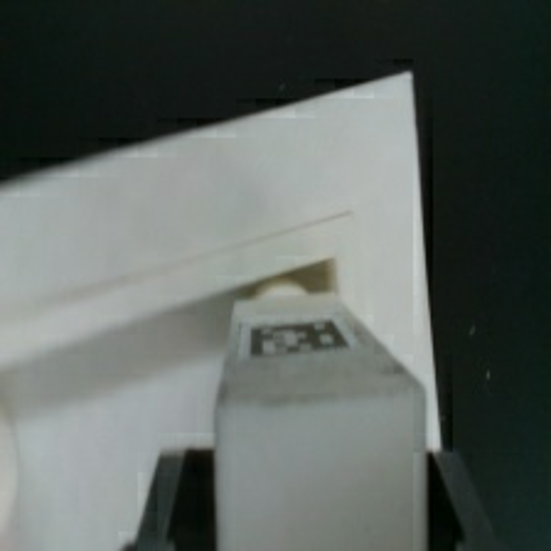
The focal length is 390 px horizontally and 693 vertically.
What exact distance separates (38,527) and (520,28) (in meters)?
0.21

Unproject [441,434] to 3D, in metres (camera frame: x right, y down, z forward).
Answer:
(0.062, 0.035, 0.150)

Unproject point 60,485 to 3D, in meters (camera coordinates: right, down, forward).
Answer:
(-0.081, 0.045, 0.145)

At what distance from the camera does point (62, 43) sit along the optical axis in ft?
0.45

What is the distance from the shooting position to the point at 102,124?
140 millimetres

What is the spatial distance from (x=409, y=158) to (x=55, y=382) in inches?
5.13

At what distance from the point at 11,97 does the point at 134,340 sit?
6.5 cm

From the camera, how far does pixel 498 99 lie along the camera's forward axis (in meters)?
0.14

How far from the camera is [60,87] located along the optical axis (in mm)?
139

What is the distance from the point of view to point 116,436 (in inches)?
5.68

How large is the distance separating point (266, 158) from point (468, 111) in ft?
0.26

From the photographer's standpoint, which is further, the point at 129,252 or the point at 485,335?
the point at 485,335

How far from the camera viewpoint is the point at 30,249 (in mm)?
115

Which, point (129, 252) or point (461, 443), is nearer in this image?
point (129, 252)

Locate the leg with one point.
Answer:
(308,407)

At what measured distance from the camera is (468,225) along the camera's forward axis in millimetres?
146

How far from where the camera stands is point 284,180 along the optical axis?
11.5 centimetres
